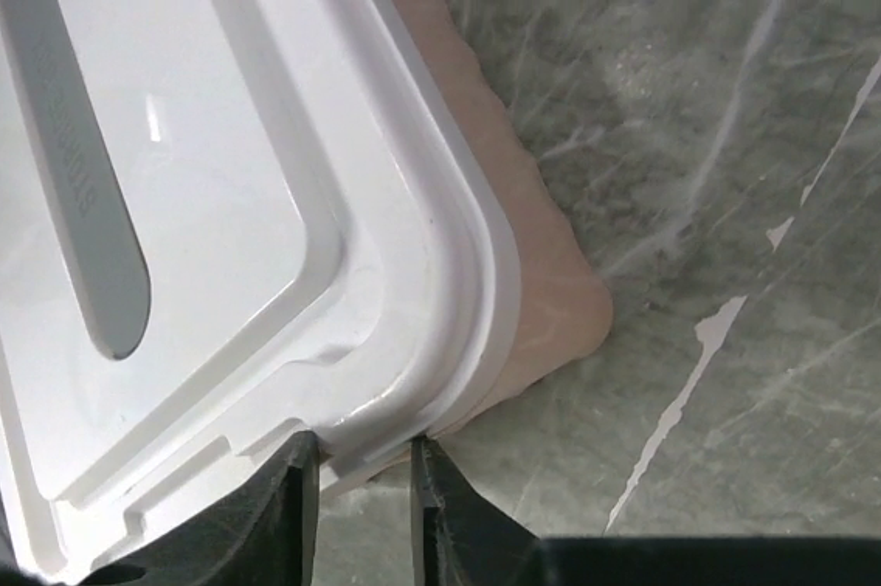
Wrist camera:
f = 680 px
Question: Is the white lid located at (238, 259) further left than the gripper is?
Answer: Yes

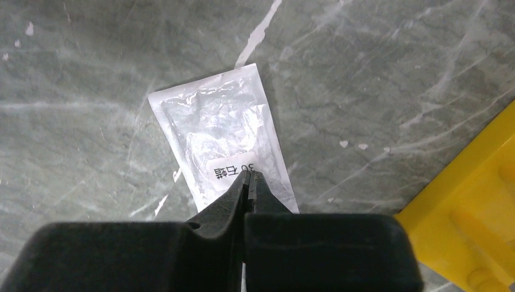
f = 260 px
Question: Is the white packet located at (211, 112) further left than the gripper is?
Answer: Yes

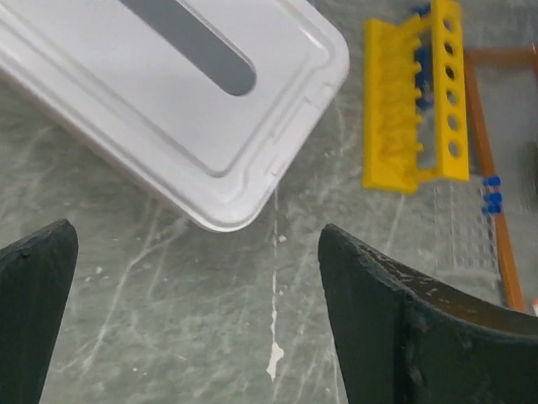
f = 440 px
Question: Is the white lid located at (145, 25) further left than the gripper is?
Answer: Yes

